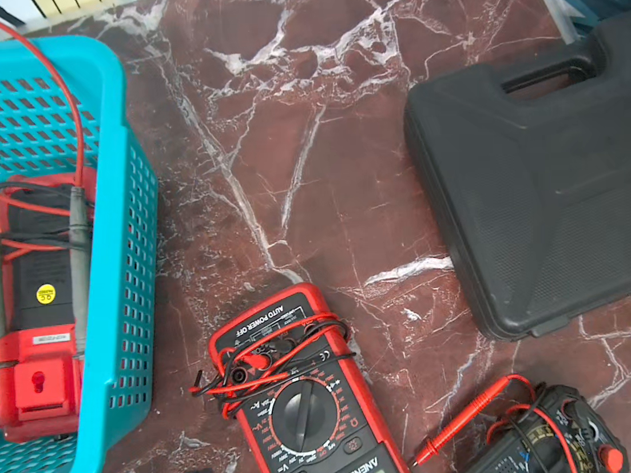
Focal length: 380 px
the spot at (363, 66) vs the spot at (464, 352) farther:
The spot at (363, 66)
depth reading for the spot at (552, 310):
22.3 cm
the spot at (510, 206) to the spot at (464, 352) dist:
11.3 cm
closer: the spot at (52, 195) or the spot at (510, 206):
The spot at (510, 206)
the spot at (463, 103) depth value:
27.4 cm
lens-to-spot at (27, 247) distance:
30.0 cm
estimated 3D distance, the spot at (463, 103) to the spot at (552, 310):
15.1 cm
